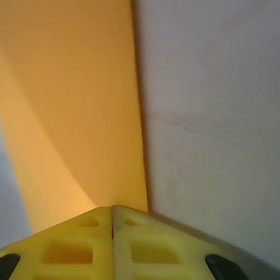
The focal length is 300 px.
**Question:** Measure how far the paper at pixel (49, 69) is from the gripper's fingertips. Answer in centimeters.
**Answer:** 5

